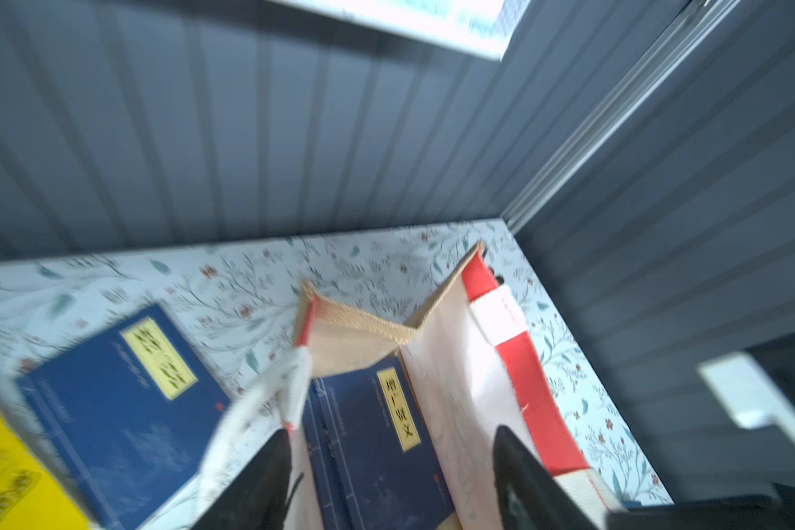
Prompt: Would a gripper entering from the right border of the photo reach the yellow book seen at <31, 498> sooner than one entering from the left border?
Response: No

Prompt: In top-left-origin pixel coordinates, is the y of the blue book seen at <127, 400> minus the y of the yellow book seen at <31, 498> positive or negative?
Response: Negative

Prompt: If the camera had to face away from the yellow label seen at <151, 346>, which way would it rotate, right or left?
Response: Right

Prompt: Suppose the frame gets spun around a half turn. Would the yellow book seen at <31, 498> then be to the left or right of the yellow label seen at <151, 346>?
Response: Right

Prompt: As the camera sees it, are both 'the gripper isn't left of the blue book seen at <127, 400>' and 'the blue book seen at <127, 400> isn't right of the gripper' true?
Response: Yes

